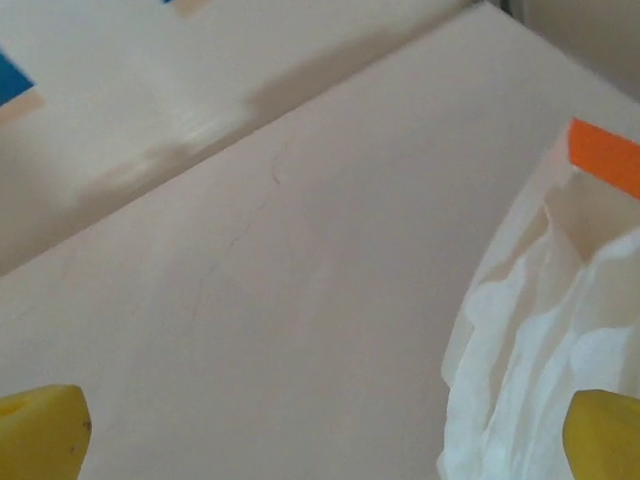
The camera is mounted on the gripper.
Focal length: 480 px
Q: How far away from the viewer does the point at column 554, row 85 sit? No need to be exact.
A: The camera's distance to the point at column 554, row 85 comes out to 35 cm.
Q: How far apart, point to point, are the point at column 554, row 85 and the point at column 600, row 288? No need to be exact.
A: In the real scene, the point at column 554, row 85 and the point at column 600, row 288 are separated by 25 cm, point to point.
Q: Is the point at column 534, row 441 more in the foreground than the point at column 428, row 27? True or false?
A: True.
Q: What is the direct line distance between the point at column 362, row 361 and the point at column 534, row 441? No need to be exact.
A: Measured point to point, the point at column 362, row 361 and the point at column 534, row 441 are 13 cm apart.
Q: Which one is farther, camera-wise: the point at column 362, row 88 or the point at column 530, row 402?
A: From the camera's viewpoint, the farther of the point at column 362, row 88 and the point at column 530, row 402 is the point at column 362, row 88.
Q: From this vantage point, how far off is the point at column 600, row 288? No need to be exact.
A: The camera is separated from the point at column 600, row 288 by 15 cm.
Q: I want to know how far the point at column 362, row 361 is from the camera. No need to be exact.
A: The camera's distance to the point at column 362, row 361 comes out to 28 cm.
Q: Quick check: how far is the point at column 530, row 402 from the point at column 362, row 88? No need to be exact.
A: The straight-line distance between the point at column 530, row 402 and the point at column 362, row 88 is 33 cm.
